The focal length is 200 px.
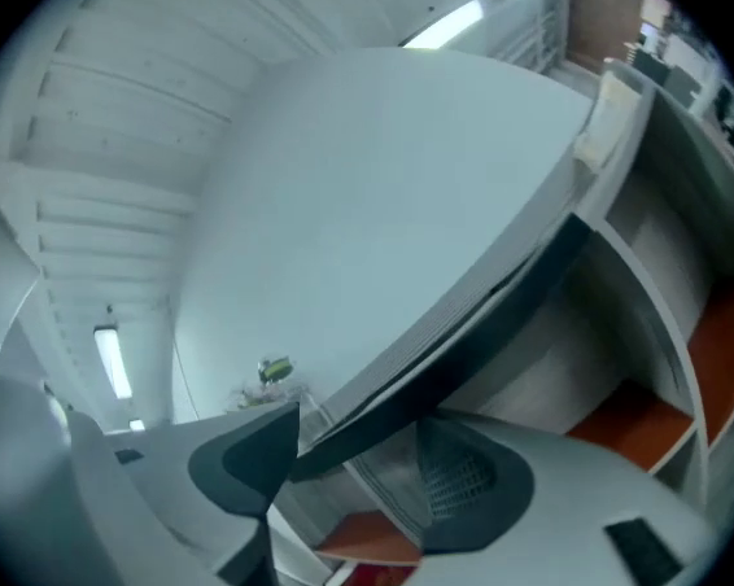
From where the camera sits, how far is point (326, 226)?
0.350 metres

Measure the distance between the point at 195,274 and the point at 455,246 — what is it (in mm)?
1074

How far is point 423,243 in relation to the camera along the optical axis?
0.264 meters

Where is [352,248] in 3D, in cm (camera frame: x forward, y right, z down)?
(32.1, -2.5, -7.4)

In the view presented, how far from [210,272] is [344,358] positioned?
0.685 metres

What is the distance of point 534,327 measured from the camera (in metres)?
0.188

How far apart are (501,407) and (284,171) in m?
0.622

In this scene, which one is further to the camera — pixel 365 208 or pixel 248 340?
pixel 248 340

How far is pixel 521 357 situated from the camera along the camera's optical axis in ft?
0.633

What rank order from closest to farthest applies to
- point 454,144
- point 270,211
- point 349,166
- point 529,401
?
point 529,401 < point 454,144 < point 349,166 < point 270,211

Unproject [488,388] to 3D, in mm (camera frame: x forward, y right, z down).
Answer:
(210, 154, 119)

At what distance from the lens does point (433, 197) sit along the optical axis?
0.839ft

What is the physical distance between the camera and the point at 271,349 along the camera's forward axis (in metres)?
0.429

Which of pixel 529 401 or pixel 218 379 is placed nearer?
pixel 529 401

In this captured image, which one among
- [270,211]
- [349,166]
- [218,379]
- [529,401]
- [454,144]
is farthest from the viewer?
[218,379]

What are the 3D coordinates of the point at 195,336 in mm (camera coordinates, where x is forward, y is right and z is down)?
(775, -861, 208)

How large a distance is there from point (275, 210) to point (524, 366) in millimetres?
554

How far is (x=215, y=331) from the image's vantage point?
61.7cm

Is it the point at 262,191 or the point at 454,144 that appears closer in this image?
the point at 454,144

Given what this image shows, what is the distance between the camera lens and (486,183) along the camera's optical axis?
219mm

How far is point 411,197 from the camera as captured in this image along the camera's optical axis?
27.1 cm

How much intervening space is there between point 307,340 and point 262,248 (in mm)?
266

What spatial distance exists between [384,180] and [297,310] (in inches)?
11.37
